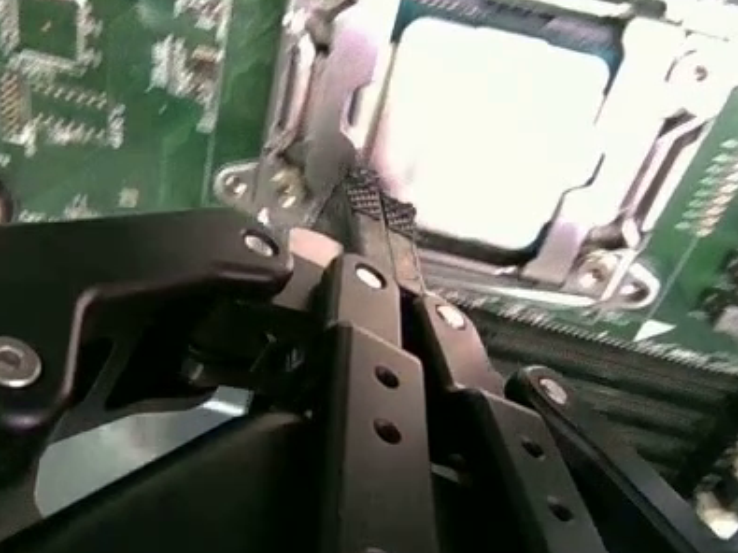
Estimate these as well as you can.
Question: Camera distance of the cpu at <496, 135>?
Answer: 14.8cm

Question: Please tell me the depth of the socket at <309, 42> as seen from the camera.
Answer: 14.4cm

Question: What's the z-distance of the green motherboard at <30, 21> from the camera?
Answer: 15.2cm

Question: Measured from the camera, is pixel <499, 64> farther than pixel <641, 303>?
Answer: No

